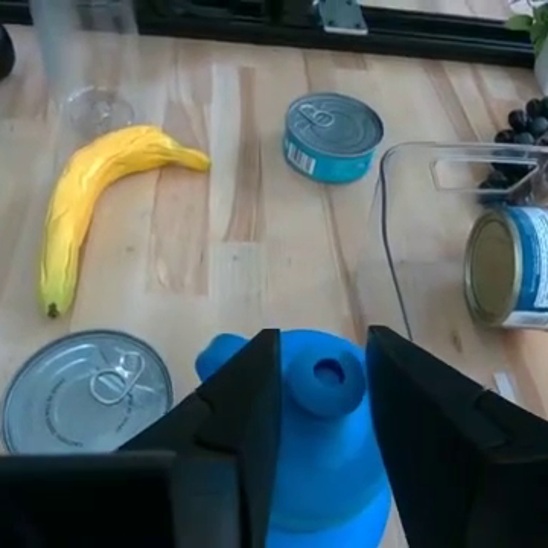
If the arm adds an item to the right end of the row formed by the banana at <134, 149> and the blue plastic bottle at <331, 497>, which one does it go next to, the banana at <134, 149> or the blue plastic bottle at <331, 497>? the blue plastic bottle
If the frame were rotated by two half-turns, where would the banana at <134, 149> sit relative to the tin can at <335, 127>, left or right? left
